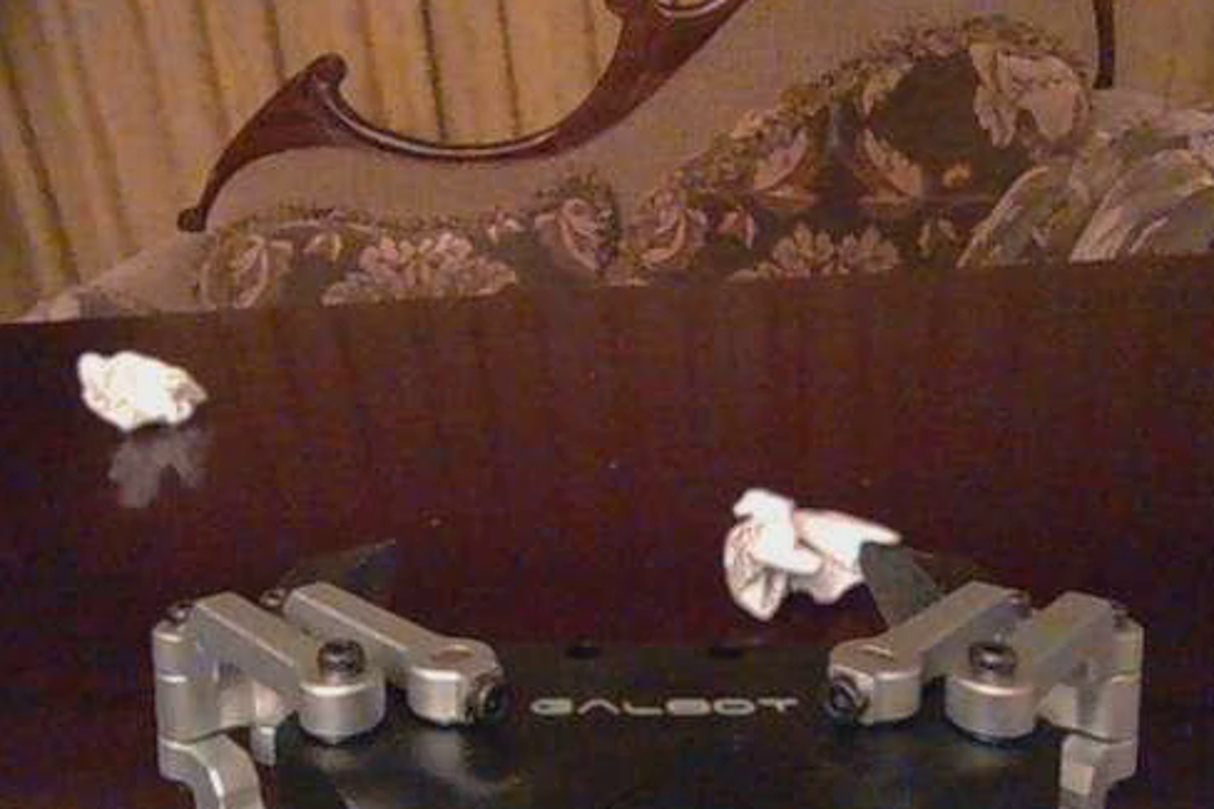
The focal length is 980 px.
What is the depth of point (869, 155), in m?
1.428
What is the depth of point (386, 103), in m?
2.292
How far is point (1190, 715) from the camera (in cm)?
25.7
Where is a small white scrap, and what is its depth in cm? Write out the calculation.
Location: (133, 389)
Opposite edges: (139, 355), (144, 425)
Apparent size = sqrt((144 - 139)**2 + (425 - 355)**2) = 70 px
True size ~ 3.5 cm
Distance = focal length * true size / apparent size = 980 * 3.5 / 70 = 49.0 cm
